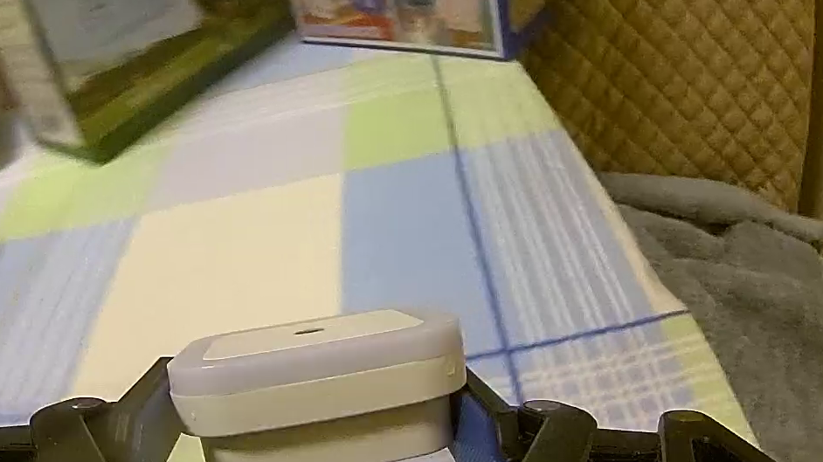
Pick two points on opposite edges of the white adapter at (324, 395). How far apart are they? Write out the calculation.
True span ~ 5.1 cm
Edges: (182, 419), (464, 372)
Span in pixels = sqrt((464 - 182)**2 + (419 - 372)**2) = 286 px
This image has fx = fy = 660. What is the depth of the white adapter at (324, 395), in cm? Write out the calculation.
Depth = focal length * true span / span in pixels = 660 * 5.1 / 286 = 11.8 cm
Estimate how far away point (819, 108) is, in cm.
65.8
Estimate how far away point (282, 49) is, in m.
0.64
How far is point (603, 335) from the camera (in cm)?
27.3
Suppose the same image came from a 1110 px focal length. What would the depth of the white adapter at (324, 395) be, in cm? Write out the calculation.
Depth = focal length * true span / span in pixels = 1110 * 5.1 / 286 = 19.8 cm
